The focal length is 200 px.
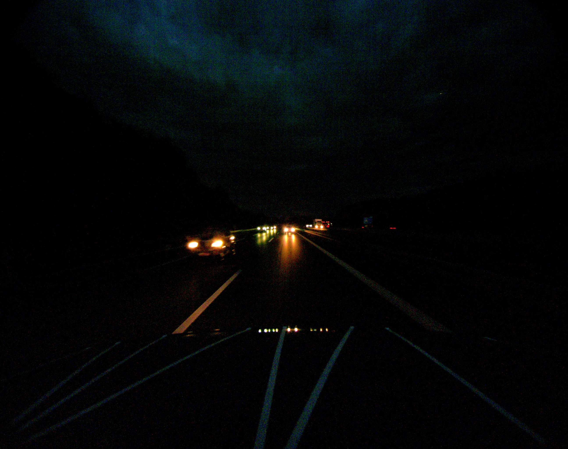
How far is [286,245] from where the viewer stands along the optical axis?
15.9 m

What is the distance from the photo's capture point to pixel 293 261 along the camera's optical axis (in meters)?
9.15

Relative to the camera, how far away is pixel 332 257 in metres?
9.79

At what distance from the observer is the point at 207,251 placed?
8.52 m

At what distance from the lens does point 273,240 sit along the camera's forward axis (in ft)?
69.6

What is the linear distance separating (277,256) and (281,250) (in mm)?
2230

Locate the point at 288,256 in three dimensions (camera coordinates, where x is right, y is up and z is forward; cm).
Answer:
(20, -154, 1047)

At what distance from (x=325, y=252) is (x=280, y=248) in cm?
346

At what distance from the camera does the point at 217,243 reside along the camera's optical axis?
347 inches

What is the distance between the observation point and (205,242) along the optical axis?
888 centimetres

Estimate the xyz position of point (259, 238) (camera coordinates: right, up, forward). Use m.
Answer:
(-3.28, -1.47, 25.19)

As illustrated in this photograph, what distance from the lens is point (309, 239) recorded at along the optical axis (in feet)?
71.0

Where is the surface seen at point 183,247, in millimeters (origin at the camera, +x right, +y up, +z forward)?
(-8655, -1739, 17068)

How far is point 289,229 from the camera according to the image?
39.6 meters
